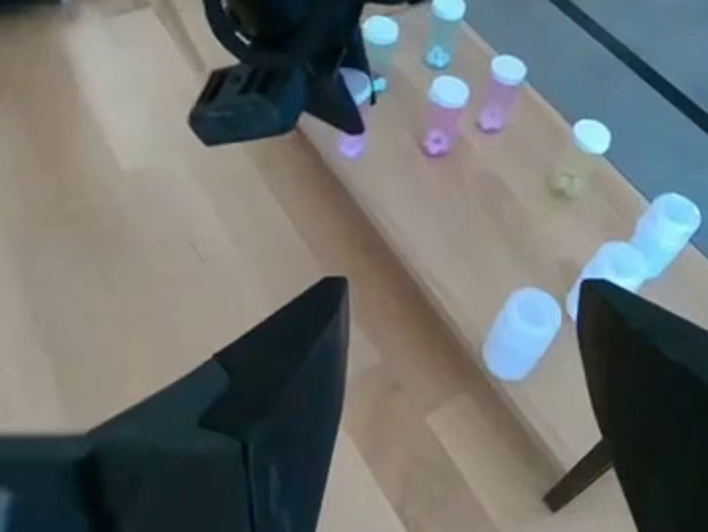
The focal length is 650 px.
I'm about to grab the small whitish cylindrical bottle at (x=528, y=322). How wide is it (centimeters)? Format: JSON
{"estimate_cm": 3.3}

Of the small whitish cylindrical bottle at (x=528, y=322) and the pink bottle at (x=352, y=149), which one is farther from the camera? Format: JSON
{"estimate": "pink bottle"}

